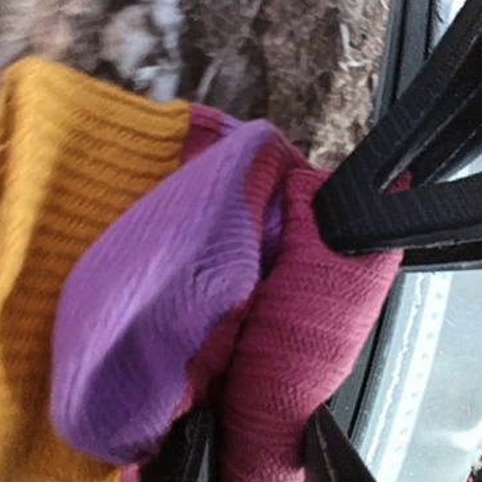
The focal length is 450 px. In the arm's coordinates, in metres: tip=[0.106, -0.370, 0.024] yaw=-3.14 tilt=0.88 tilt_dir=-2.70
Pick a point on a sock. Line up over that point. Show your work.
Sock: at (78, 146)
Going straight down, the gripper lands at: (204, 393)
Gap right in the picture ~ -0.029 m
Gap up in the picture ~ 0.060 m
Picture right, in the arm's axes = (cos(yaw), sin(yaw)) = (cos(-3.14), sin(-3.14)) = (-1.000, -0.002)
Picture up, in the arm's axes = (-sin(yaw), cos(yaw)) = (0.002, -1.000)
Move = gap right * picture right + gap up * picture up = -0.029 * (-1.000, -0.002) + 0.060 * (0.002, -1.000) = (0.029, -0.060) m
Target = tip + move = (0.106, -0.370) + (0.029, -0.060) = (0.135, -0.430) m
Length of the move = sqrt(0.029**2 + (-0.060)**2) = 0.067 m
Already lined up (within 0.02 m)? 0.067 >= 0.02, so no
